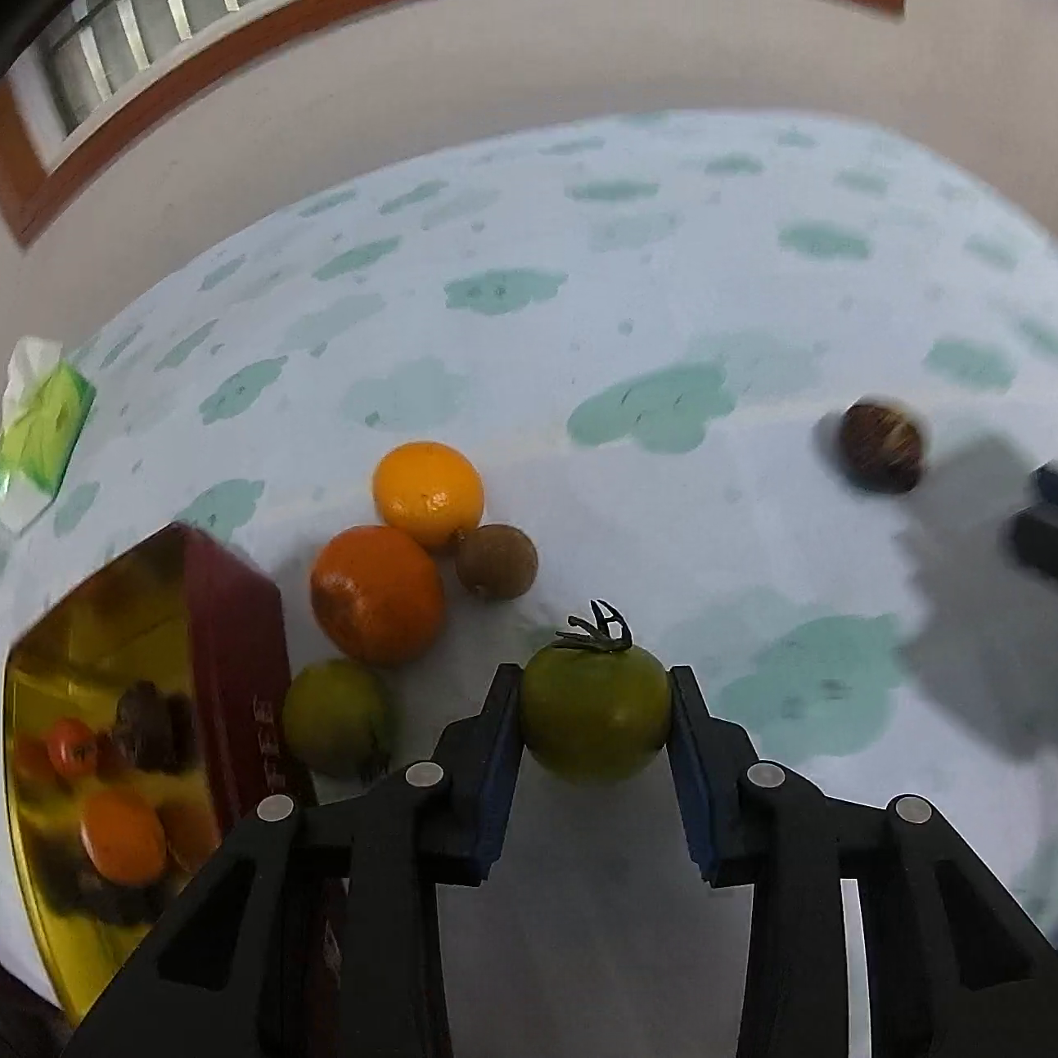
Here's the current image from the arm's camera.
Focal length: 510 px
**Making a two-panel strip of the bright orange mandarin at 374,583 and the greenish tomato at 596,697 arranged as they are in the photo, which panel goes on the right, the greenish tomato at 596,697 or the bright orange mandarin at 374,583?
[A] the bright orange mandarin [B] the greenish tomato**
[B] the greenish tomato

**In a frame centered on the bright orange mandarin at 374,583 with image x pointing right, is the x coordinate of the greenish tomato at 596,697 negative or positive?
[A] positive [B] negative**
[A] positive

